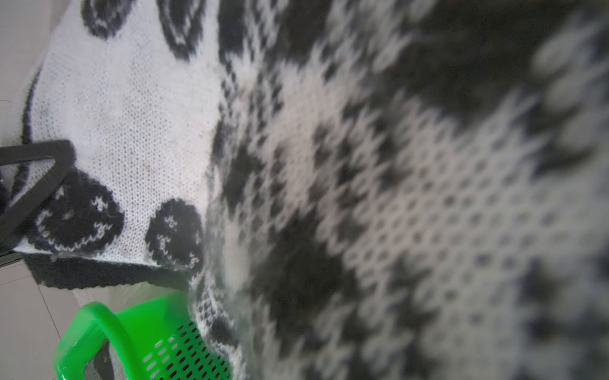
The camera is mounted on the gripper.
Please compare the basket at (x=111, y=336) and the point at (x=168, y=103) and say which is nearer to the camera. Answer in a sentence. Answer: Looking at the basket at (x=111, y=336) and the point at (x=168, y=103), what sits nearer the lens is the point at (x=168, y=103).
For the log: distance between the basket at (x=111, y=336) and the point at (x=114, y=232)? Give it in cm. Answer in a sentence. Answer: The distance separating the basket at (x=111, y=336) and the point at (x=114, y=232) is roughly 9.9 centimeters.
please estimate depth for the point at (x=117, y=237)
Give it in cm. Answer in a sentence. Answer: Relative to the camera, the point at (x=117, y=237) sits at a depth of 15.3 centimeters.
